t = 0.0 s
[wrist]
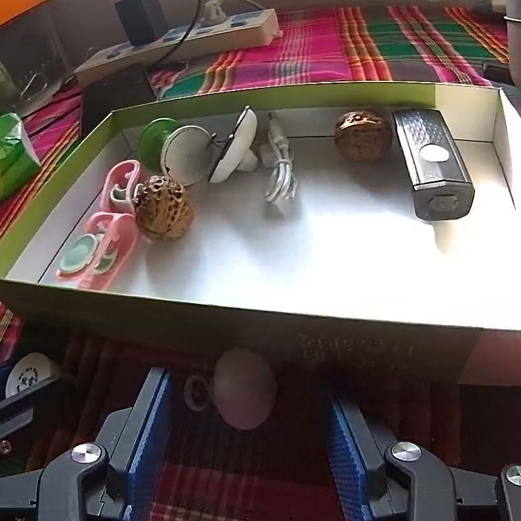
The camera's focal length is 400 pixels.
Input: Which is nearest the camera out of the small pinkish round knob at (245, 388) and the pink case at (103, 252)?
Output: the small pinkish round knob
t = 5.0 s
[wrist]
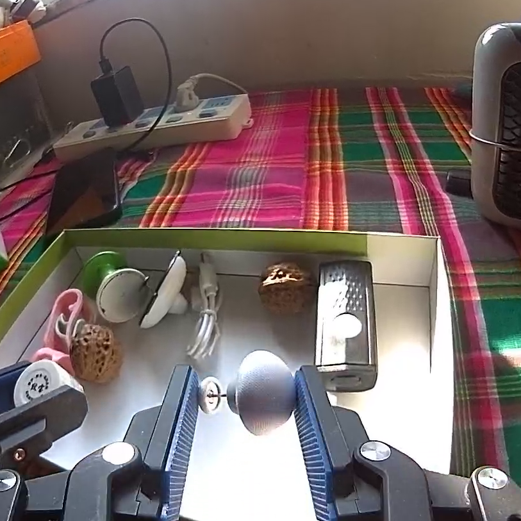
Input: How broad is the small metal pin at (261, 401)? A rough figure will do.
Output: 2 centimetres
